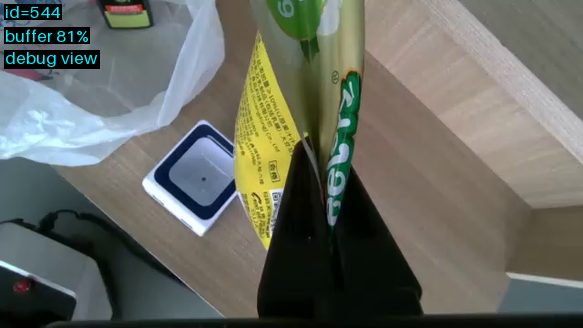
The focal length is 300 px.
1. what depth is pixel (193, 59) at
37.3 cm.
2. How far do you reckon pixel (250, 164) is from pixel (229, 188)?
23.2 cm.
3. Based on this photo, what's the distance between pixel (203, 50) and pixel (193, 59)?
2.1 cm.
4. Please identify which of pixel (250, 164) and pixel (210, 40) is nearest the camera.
Pixel (250, 164).
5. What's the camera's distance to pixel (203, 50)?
38.4 cm.
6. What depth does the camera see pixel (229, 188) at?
37.3 cm.
